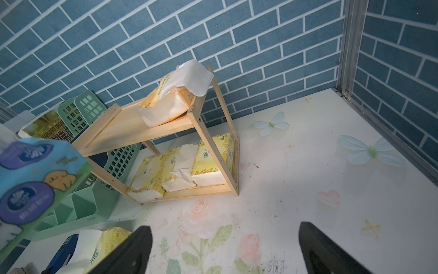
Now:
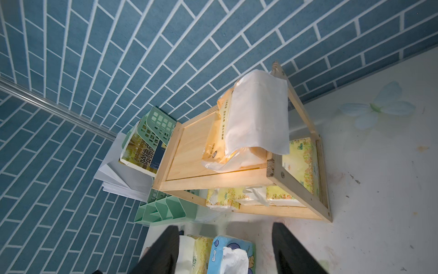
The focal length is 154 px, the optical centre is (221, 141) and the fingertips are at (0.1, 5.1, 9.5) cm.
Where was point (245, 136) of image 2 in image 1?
[176, 84]
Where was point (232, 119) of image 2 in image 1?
[169, 81]
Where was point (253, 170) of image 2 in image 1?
[178, 118]
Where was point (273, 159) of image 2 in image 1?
[194, 105]
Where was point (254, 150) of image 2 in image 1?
[181, 95]
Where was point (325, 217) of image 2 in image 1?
[234, 188]
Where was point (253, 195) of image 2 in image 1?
[178, 173]
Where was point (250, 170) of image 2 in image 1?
[176, 119]
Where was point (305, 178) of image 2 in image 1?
[222, 157]
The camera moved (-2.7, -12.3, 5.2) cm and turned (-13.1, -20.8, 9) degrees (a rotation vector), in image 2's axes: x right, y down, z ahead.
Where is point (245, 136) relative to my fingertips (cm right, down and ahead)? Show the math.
In image 1: (176, 84)
Lens distortion: small
Without the rotation = (176, 84) rotated by (13.1, 20.8, -9) degrees = (220, 48)
Shift in y = 48 - 136 = -88 px
Pixels from centre = 48 - 141 = -93 px
Depth = (focal length × move down - pixels from centre × move ahead) / shift = (154 × (-12.3) - (-93) × 5.2) / (-88) = (-1894.2 - (-483.6)) / (-88) = -1410.6 / (-88) = 16.0 cm
Right of the camera = (x - centre x) × depth / focal length = (245 - 221) × 16.0 / 154 = 2.5 cm
Down from the camera = (y - centre y) × depth / focal length = (136 - 141) × 16.0 / 154 = -0.5 cm
Offset = (right, down, depth) - fingertips = (2.5, -0.5, 16.0) - (0.1, 5.1, 9.5) = (2.4, -5.6, 6.5) cm
Is that point where the fingertips would close? no
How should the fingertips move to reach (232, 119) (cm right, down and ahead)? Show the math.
In image 1: (169, 81)
Lens distortion: small
Without the rotation = (169, 81) rotated by (13.1, 20.8, -9) degrees = (212, 47)
Shift in y = 47 - 119 = -72 px
Pixels from centre = 47 - 141 = -94 px
Depth = (focal length × move down - pixels from centre × move ahead) / shift = (154 × (-12.3) - (-94) × 5.2) / (-72) = (-1894.2 - (-488.8)) / (-72) = -1405.4 / (-72) = 19.5 cm
Right of the camera ≈ 1.4 cm
Down from the camera ≈ -2.6 cm
Offset = (right, down, depth) - fingertips = (1.4, -2.6, 19.5) - (0.1, 5.1, 9.5) = (1.3, -7.7, 10.0) cm
Is that point where the fingertips would close? no
